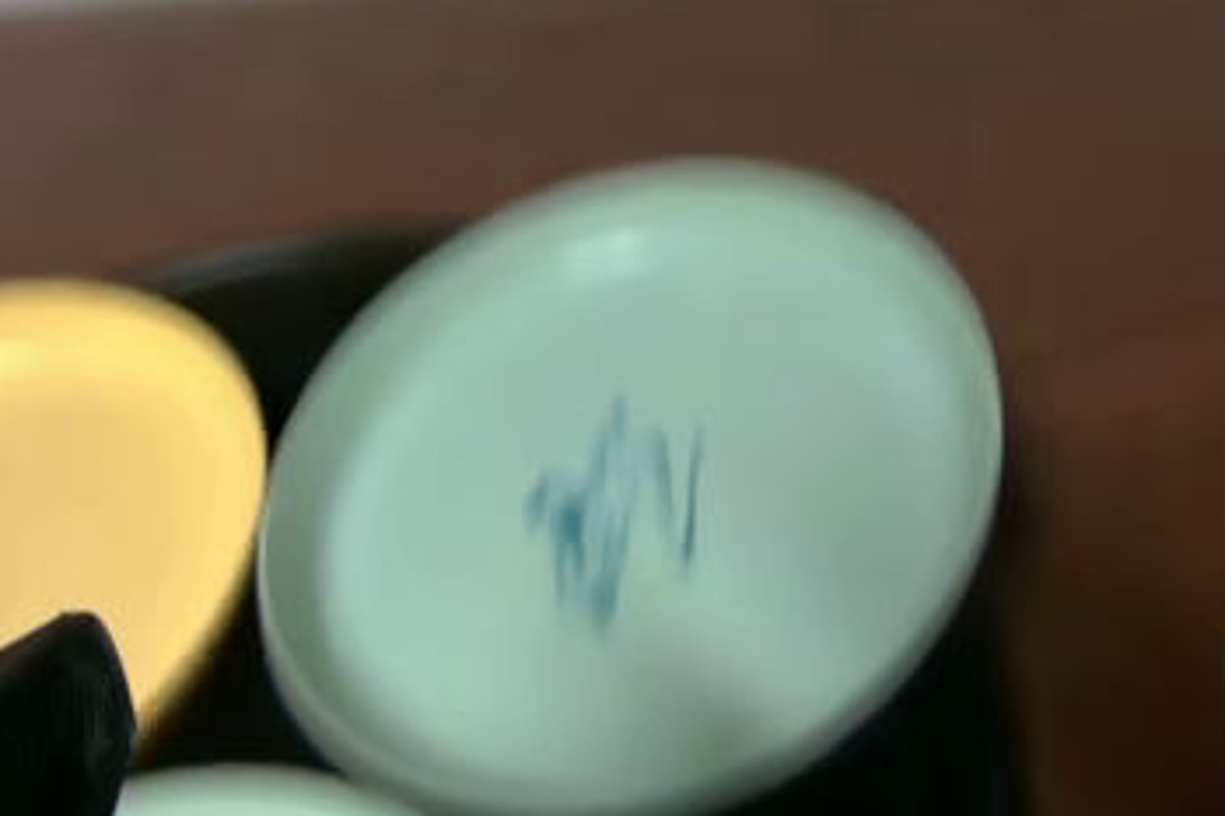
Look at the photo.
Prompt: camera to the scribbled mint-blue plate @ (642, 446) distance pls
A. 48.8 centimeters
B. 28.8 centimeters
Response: B.

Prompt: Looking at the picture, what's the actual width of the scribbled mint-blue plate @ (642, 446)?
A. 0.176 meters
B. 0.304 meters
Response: A.

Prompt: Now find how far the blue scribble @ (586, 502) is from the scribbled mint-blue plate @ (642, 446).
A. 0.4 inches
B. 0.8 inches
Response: B.

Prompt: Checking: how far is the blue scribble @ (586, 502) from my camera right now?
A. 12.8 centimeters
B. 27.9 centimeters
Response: B.

